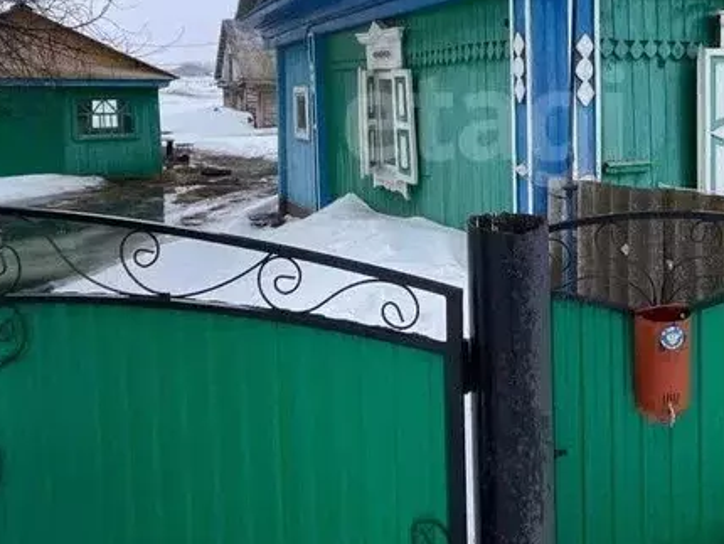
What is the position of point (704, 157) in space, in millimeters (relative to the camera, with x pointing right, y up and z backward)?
(2592, 846, -5459)

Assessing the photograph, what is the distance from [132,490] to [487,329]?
1.25 m

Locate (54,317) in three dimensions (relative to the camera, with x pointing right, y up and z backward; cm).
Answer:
(-91, -11, -260)

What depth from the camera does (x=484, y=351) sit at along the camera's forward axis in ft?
6.98

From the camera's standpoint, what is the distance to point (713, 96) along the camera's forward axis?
17.8ft

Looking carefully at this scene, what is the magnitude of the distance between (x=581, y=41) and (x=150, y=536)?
3.87 meters

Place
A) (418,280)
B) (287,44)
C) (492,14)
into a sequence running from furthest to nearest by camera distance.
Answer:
(287,44) → (492,14) → (418,280)

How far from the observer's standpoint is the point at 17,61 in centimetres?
710

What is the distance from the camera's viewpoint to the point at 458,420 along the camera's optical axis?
216cm

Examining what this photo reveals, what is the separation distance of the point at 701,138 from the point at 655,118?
38 centimetres

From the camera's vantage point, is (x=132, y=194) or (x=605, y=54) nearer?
(x=605, y=54)

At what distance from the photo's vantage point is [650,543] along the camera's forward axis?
275cm

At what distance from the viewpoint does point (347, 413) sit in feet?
7.59

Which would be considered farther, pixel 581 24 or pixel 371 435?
pixel 581 24

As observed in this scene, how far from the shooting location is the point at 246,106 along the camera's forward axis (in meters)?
46.1

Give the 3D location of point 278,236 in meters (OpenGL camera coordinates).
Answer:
(-0.92, 0.47, -9.32)

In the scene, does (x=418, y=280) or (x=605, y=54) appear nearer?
(x=418, y=280)

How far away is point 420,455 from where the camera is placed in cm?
225

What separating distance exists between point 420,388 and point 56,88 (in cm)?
1831

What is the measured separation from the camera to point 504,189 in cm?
619

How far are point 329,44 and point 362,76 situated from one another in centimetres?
188

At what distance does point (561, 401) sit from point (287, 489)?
0.90 meters

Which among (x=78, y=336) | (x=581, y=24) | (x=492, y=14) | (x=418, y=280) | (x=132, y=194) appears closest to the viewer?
(x=418, y=280)
